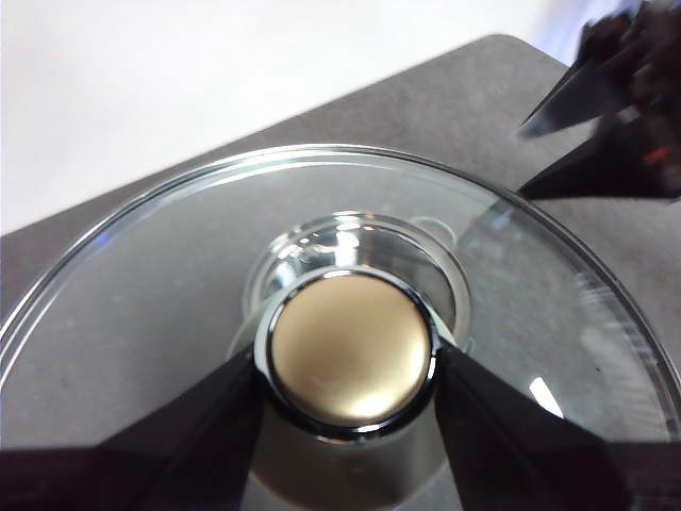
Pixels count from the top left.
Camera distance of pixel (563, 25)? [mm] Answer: Approx. 1194mm.
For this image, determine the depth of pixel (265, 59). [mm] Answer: Approx. 780mm.
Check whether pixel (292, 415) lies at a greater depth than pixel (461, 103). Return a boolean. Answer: False
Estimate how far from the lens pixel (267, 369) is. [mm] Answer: Approx. 105mm.
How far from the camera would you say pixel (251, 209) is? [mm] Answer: Approx. 754mm.
